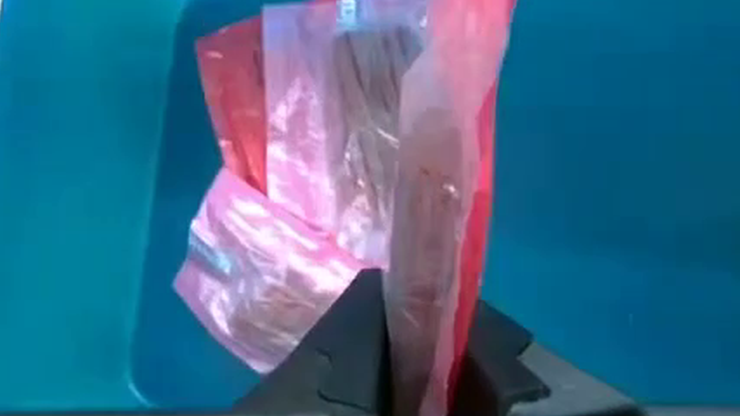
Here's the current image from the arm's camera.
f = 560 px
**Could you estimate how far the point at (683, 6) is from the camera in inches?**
Approximately 6.4 inches.

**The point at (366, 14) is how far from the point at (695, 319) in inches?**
~5.4 inches

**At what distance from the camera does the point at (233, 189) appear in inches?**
Around 7.4 inches.

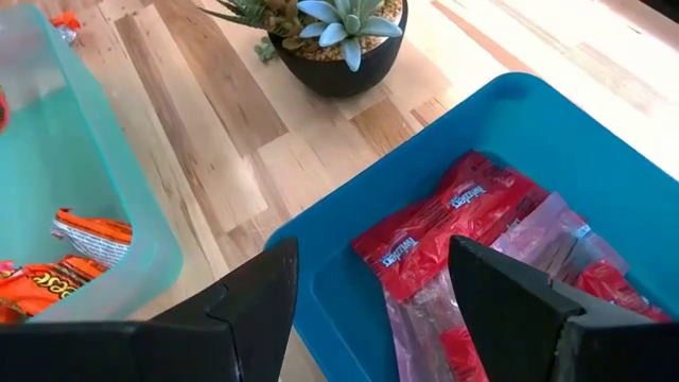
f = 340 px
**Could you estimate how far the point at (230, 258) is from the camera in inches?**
Approximately 9.4 inches.

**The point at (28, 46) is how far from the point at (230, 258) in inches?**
~10.5 inches

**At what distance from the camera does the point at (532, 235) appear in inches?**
Around 8.3 inches.

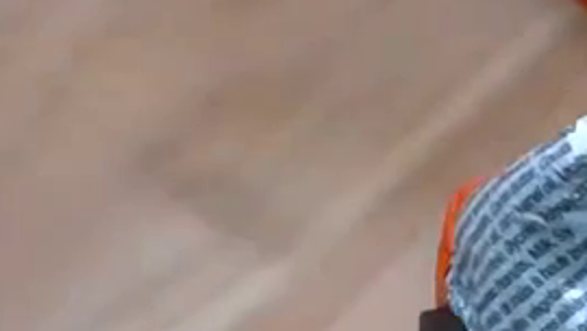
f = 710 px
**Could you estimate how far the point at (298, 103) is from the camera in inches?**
Approximately 6.1 inches.

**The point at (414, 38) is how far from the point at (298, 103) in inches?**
~1.1 inches

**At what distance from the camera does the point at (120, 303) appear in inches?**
Around 6.9 inches.

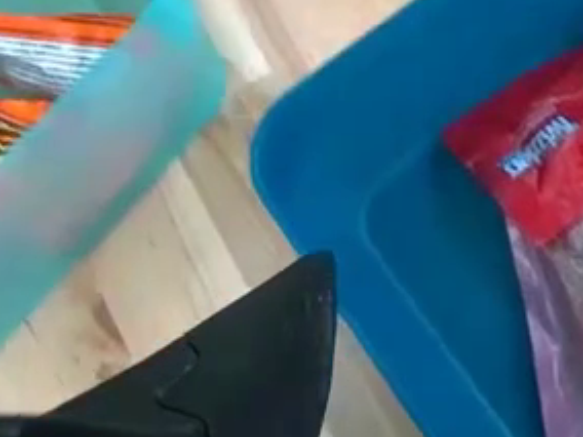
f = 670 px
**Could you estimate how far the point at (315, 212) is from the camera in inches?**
Approximately 7.2 inches.

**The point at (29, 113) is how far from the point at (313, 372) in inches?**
~7.3 inches

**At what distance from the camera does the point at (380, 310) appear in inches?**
Around 7.1 inches.

